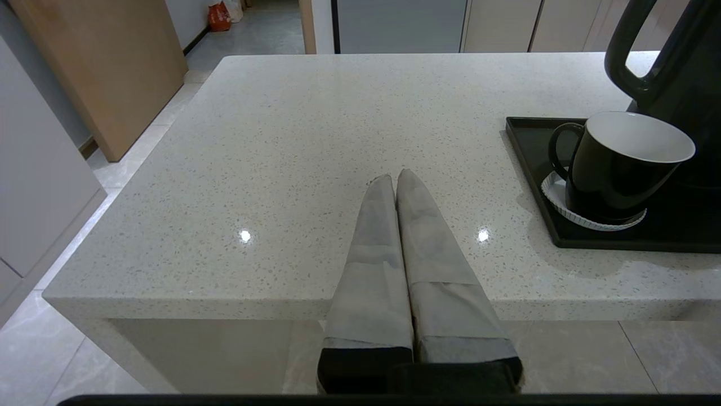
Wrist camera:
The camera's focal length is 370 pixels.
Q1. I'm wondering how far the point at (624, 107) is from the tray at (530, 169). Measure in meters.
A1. around 0.278 metres

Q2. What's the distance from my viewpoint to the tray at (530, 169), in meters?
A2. around 0.441 metres

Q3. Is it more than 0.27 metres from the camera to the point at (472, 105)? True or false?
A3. true

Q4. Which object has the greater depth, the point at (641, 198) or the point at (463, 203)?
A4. the point at (463, 203)

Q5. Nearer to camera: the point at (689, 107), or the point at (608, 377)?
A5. the point at (689, 107)

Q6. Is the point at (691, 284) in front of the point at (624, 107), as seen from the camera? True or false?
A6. true

